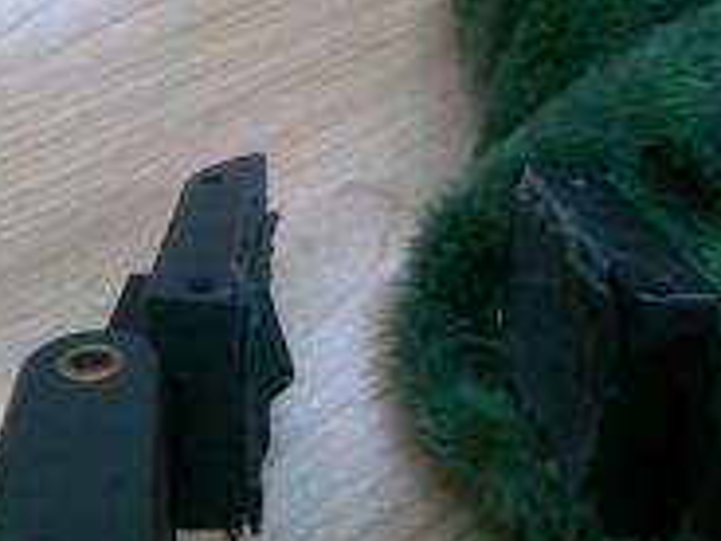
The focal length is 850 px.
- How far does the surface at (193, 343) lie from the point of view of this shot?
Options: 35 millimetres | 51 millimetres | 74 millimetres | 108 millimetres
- 74 millimetres
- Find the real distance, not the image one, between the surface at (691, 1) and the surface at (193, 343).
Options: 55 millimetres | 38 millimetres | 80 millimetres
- 80 millimetres
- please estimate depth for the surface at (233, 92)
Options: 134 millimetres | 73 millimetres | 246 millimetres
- 134 millimetres
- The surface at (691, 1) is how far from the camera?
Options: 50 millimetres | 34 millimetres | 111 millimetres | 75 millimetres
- 111 millimetres
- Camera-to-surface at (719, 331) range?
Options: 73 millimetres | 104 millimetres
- 73 millimetres
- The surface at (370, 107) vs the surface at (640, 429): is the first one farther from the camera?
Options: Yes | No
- Yes
